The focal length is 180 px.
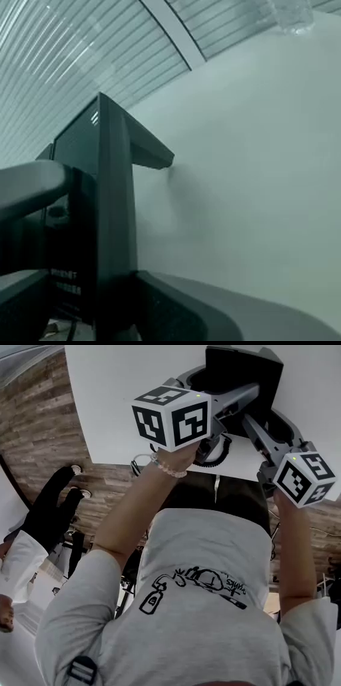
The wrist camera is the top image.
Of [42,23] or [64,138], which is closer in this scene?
[64,138]

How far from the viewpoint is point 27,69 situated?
359mm

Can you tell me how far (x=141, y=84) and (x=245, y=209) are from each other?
391mm

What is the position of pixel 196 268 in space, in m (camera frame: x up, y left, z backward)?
(-0.073, -0.024, -0.135)

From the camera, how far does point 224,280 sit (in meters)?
0.12

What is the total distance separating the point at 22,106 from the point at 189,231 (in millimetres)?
595

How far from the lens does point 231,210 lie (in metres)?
0.15

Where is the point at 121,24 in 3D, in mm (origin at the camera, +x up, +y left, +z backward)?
(319, 79, -337)

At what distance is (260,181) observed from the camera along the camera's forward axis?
0.16 m

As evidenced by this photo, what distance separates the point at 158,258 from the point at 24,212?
118 millimetres

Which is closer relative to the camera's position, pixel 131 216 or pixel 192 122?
pixel 131 216

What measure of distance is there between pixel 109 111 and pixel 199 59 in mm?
326

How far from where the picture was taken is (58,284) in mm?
81

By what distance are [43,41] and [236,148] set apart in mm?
481

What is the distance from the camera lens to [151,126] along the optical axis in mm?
315

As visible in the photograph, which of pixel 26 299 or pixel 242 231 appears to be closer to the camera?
pixel 26 299

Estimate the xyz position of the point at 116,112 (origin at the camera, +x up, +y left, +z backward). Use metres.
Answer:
(0.041, 0.035, -0.121)

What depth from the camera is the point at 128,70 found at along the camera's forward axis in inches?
16.05

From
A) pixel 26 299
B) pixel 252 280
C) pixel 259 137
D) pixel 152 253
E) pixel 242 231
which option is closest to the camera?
pixel 26 299

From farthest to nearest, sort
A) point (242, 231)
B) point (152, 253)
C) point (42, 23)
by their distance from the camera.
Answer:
point (42, 23), point (152, 253), point (242, 231)

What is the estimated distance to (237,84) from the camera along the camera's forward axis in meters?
0.26

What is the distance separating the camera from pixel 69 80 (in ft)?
1.32

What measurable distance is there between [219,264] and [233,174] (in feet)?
0.26
